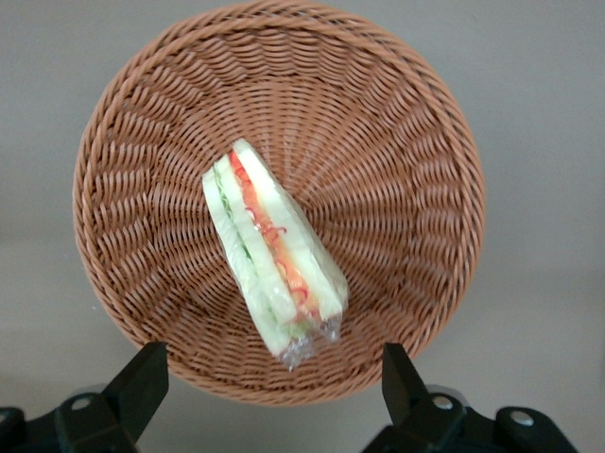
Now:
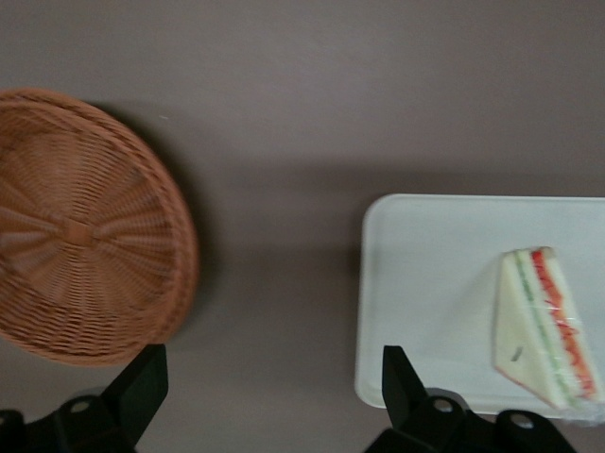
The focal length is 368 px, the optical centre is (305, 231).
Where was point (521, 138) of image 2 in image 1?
out of view
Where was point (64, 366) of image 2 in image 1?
[221, 413]
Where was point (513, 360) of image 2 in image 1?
out of view
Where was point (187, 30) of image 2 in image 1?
out of view
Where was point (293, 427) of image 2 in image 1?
out of view
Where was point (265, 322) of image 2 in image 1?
[505, 320]
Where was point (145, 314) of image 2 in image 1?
[362, 324]
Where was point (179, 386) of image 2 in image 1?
[379, 422]
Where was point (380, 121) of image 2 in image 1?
out of view
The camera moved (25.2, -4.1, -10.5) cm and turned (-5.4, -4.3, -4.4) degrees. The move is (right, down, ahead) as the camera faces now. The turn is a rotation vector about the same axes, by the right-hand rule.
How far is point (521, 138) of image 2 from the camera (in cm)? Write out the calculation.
In image 1: out of view, so can't triangulate
Depth ≈ 34.7 cm
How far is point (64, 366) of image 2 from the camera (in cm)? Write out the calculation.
In image 1: (221, 413)
Lens distortion: small
Without the rotation = (221, 413) rotated by (5.4, 4.3, 4.4) degrees = (241, 364)
Shift in x = 241 − 64 = 177 px
Pixels from centre = 241 − 305 = -64 px
Depth = (focal length × move right − pixels from centre × move ahead) / shift = (368 × 25.2 − (-64) × (-10.5)) / 177 = (9273.6 − 672) / 177 = 8601.6 / 177 = 48.6 cm
